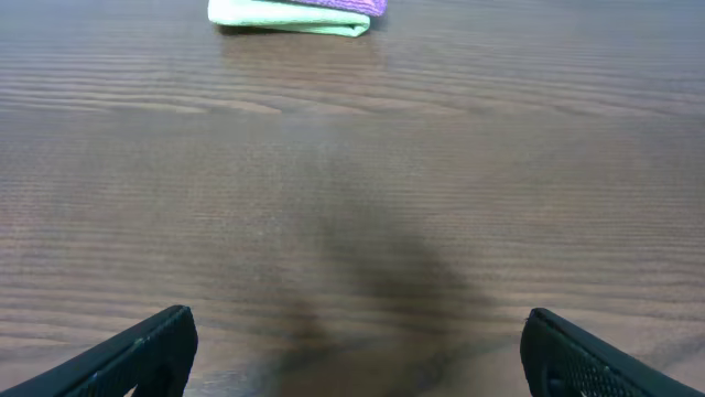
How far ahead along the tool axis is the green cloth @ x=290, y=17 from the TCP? About 311 mm along the axis.
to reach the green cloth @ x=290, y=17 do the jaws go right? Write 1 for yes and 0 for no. 0
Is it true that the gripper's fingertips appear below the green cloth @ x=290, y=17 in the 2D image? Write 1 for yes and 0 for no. 1.
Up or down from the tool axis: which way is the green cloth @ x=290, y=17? It's up.
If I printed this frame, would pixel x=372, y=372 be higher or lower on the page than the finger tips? Pixel x=372, y=372 is lower in the frame.
